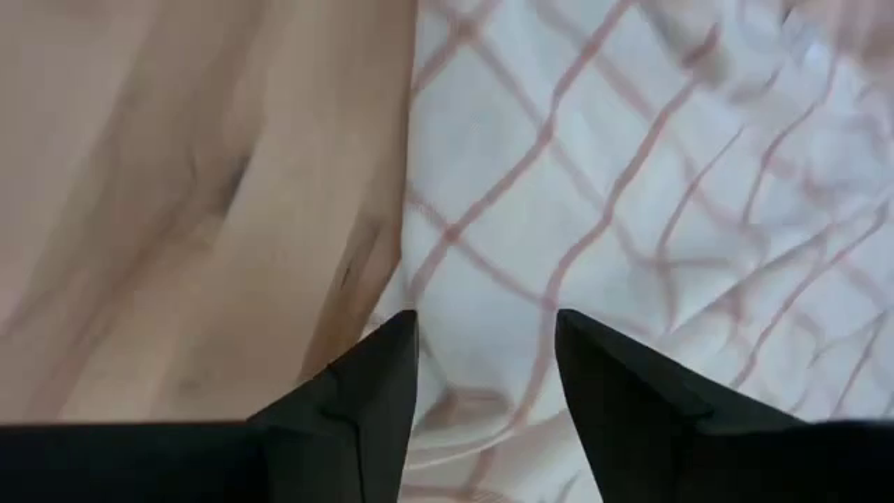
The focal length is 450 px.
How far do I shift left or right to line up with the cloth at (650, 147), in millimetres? right by 107 millimetres
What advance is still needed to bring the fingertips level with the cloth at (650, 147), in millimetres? approximately 175 millimetres
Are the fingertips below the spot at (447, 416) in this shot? no
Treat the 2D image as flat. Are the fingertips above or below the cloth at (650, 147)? below
